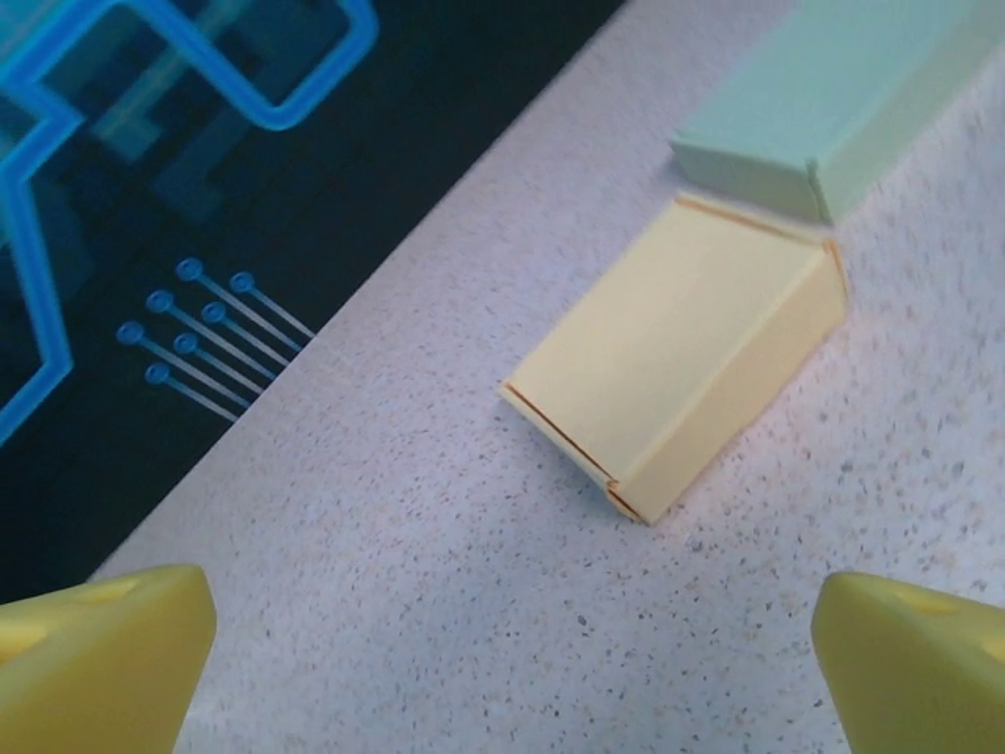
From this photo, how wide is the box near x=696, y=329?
149 mm

